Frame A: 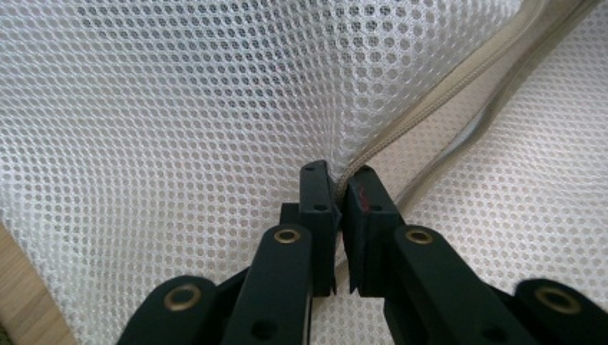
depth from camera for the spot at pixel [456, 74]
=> 0.095 metres
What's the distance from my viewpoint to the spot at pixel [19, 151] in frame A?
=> 0.141 metres
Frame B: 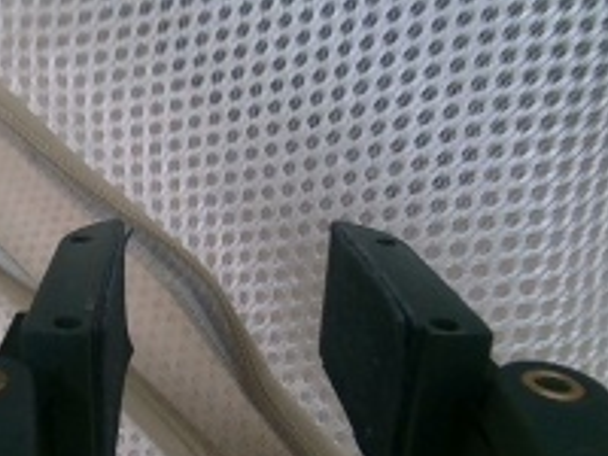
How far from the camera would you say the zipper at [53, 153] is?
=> 0.153 metres
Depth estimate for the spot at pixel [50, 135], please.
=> 0.153 metres
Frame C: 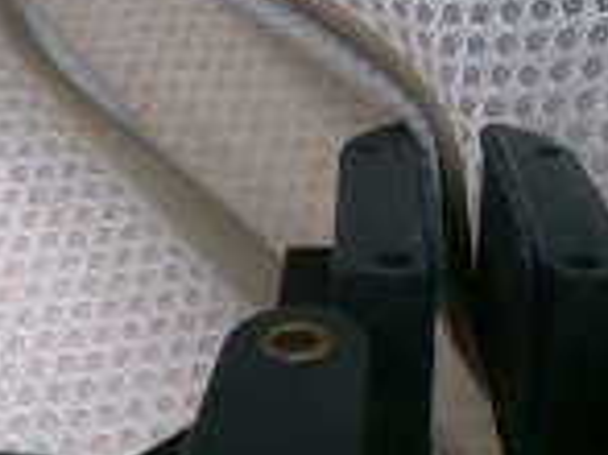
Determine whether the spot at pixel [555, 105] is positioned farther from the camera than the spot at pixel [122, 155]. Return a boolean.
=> false
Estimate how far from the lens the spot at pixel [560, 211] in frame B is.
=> 0.129 metres
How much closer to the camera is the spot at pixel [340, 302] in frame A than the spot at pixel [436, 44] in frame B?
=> 0.029 metres
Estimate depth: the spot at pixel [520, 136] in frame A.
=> 0.151 metres
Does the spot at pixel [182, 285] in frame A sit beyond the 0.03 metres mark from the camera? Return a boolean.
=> true
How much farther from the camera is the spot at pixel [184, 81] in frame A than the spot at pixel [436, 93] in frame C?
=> 0.030 metres
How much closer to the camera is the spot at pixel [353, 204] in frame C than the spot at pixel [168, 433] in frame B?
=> 0.049 metres
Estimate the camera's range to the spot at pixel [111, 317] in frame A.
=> 0.110 metres
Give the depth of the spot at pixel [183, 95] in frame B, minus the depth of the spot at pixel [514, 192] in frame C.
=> 0.061 metres
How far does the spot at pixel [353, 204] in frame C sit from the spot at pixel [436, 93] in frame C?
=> 0.043 metres
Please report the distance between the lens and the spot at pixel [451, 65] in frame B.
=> 0.142 metres
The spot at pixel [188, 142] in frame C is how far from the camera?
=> 0.137 metres
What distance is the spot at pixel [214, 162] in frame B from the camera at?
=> 0.143 metres
